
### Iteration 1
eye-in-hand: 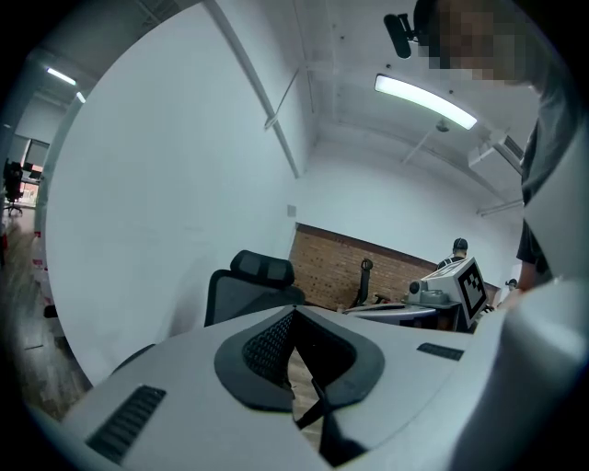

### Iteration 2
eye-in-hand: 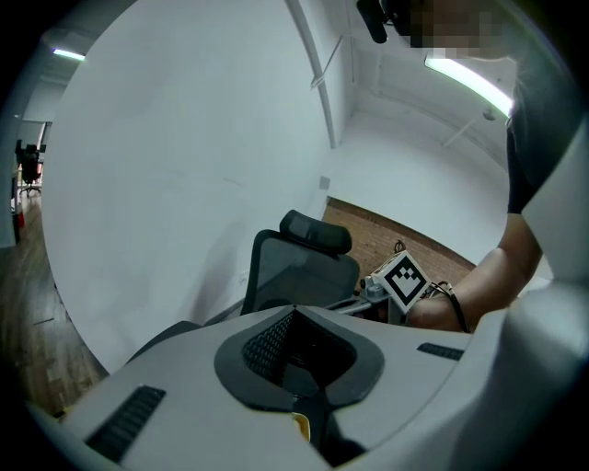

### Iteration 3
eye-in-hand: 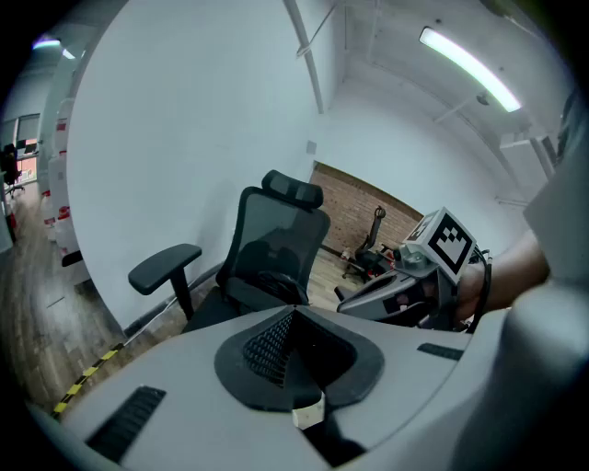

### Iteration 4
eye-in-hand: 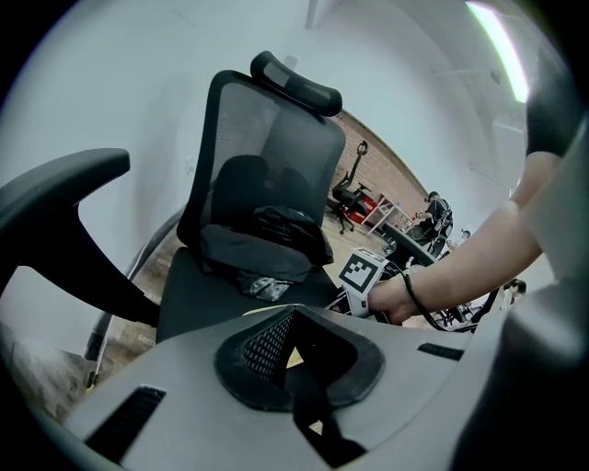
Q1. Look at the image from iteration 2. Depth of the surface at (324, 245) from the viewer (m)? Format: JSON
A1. {"estimate_m": 0.64}

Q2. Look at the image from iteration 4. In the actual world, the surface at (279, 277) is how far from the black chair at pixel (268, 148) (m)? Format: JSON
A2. {"estimate_m": 0.39}

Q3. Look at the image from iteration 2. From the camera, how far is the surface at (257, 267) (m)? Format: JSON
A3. {"estimate_m": 0.57}

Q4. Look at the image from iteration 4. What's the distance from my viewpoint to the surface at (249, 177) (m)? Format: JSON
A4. {"estimate_m": 0.38}

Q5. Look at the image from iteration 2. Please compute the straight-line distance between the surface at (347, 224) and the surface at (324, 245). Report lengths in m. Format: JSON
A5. {"estimate_m": 1.71}

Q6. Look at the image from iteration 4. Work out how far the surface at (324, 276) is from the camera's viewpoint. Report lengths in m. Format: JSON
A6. {"estimate_m": 0.50}

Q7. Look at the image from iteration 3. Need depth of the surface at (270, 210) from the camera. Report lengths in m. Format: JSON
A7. {"estimate_m": 0.76}

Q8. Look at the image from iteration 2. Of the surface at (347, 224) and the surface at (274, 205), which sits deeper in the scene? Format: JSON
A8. {"estimate": "surface at (347, 224)"}

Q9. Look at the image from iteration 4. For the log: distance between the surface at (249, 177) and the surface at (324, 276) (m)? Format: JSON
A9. {"estimate_m": 0.42}

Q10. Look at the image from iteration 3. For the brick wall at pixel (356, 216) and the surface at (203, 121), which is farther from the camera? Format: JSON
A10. {"estimate": "brick wall at pixel (356, 216)"}

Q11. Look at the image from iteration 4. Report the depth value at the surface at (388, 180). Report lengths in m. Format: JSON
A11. {"estimate_m": 2.27}

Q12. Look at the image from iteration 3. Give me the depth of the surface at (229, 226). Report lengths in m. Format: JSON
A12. {"estimate_m": 1.15}

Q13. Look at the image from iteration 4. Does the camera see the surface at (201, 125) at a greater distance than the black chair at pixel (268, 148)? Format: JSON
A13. {"estimate": true}

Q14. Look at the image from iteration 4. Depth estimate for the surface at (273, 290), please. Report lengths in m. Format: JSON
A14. {"estimate_m": 0.36}

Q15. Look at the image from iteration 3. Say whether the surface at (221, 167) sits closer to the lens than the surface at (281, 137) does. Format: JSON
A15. {"estimate": true}

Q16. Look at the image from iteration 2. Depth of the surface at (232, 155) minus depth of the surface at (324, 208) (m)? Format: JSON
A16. {"estimate_m": -1.64}

